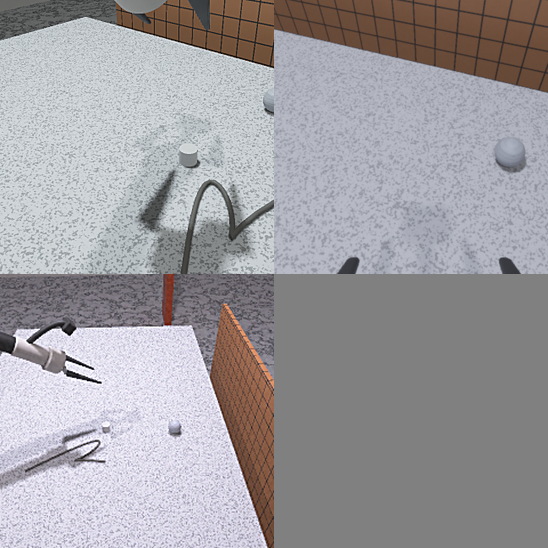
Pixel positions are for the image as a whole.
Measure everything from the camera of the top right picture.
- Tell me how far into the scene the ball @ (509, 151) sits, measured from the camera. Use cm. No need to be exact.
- Its depth is about 37 cm.
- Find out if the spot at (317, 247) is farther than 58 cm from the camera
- No
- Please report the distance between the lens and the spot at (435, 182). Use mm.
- The camera is 387 mm from the spot at (435, 182).
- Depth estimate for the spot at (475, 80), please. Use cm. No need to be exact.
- Depth: 52 cm.
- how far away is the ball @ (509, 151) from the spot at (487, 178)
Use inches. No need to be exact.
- Roughly 2 in.
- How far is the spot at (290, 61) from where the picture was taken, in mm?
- Looks like 574 mm.
